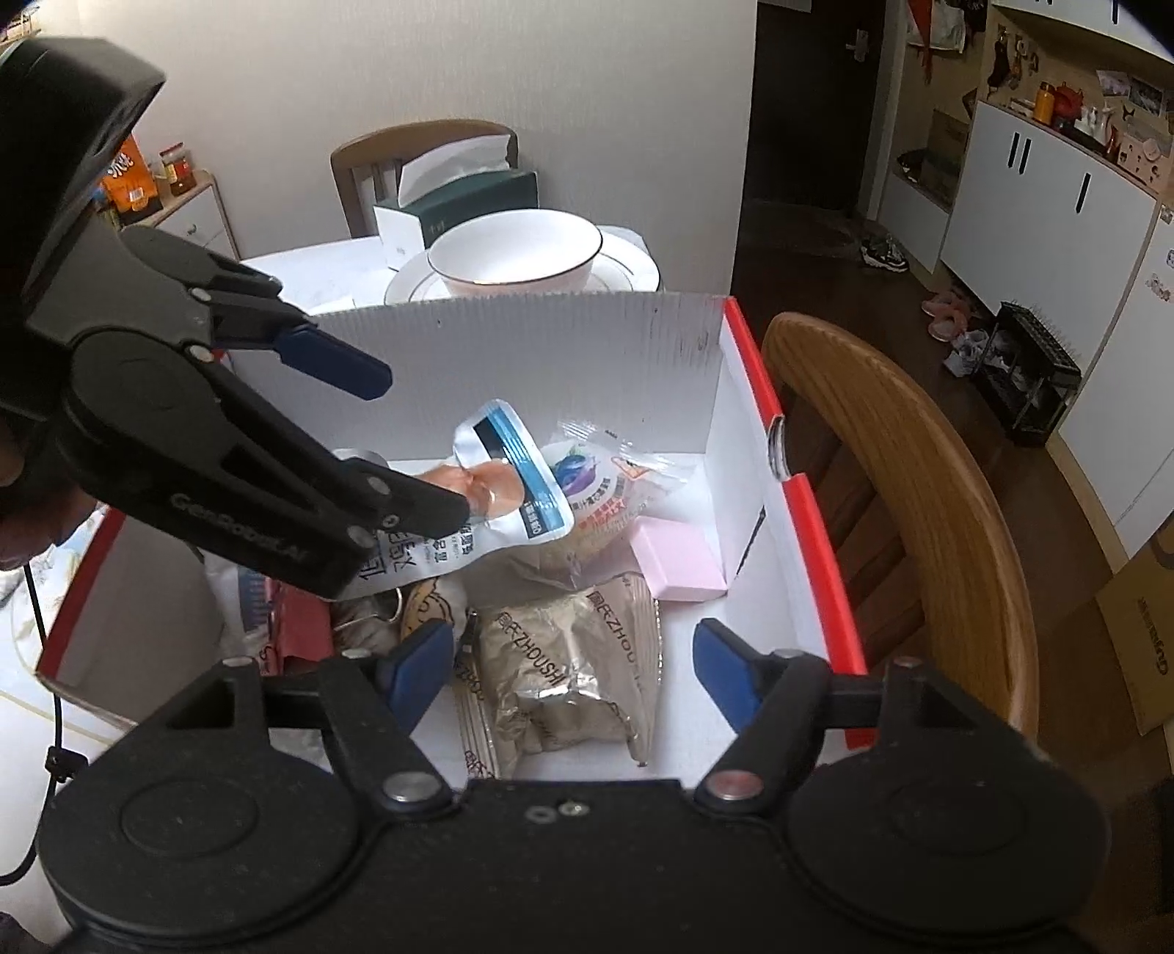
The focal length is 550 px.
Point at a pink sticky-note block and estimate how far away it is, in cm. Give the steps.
Location: (674, 558)
Edge pixels: (660, 519), (694, 601)
Size in the image = √((694 − 660)² + (601 − 519)²) = 89 px
True size ≈ 4.5 cm
Depth = focal length × true size / size in the image = 550 × 4.5 / 89 = 27.8 cm
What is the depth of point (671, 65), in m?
0.863
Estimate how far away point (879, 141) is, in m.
2.027
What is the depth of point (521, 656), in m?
0.205
